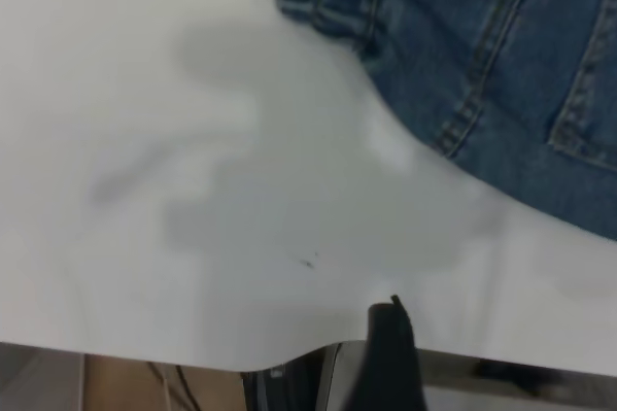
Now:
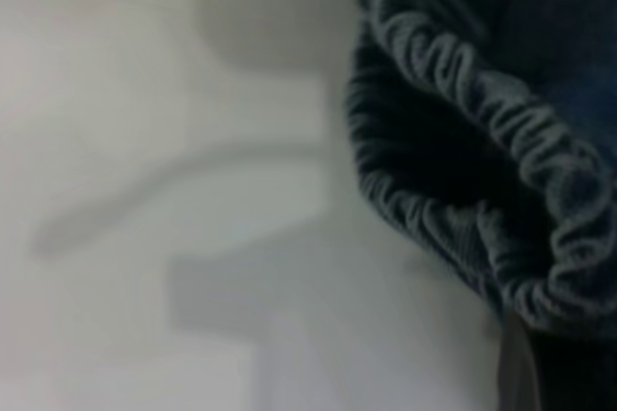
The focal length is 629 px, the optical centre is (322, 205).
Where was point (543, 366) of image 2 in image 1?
on the gripper
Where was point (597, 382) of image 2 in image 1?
on the gripper
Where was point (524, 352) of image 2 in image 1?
on the gripper
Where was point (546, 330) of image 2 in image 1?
on the gripper
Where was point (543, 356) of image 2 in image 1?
on the gripper
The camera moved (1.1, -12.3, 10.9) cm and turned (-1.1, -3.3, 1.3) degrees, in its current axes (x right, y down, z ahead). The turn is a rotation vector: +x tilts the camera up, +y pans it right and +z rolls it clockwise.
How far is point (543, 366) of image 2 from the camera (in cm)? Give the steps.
Same point in image 1: it moves with the camera, so can't triangulate
Estimated depth ≈ 10.1 cm
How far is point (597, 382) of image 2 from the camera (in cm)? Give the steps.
Same point in image 1: it moves with the camera, so can't triangulate
Estimated depth ≈ 9.9 cm
